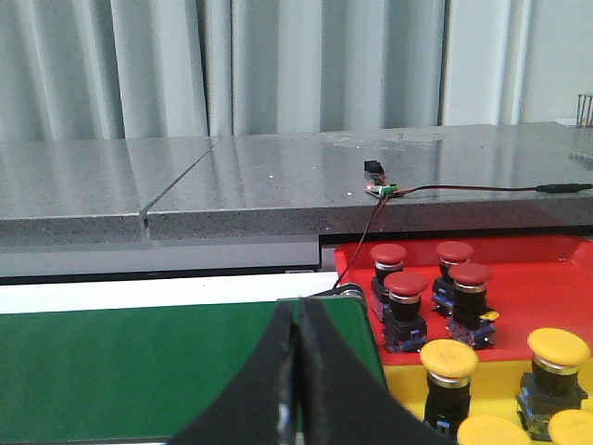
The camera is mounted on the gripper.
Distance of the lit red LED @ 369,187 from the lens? Approximately 626 millimeters.
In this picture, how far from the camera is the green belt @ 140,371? Approximately 325 millimeters.
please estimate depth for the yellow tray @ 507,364 Approximately 375 millimeters.
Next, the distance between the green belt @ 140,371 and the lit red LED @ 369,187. Approximately 397 millimeters.
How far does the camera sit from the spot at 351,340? Approximately 346 millimeters.
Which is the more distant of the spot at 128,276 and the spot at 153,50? The spot at 153,50.
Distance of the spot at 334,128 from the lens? Approximately 1230 millimeters.
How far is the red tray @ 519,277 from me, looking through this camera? Approximately 567 millimeters.
